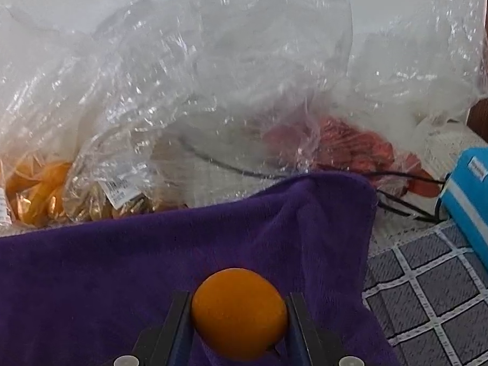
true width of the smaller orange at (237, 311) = 2.9 cm
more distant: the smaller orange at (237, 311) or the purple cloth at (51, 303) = the purple cloth
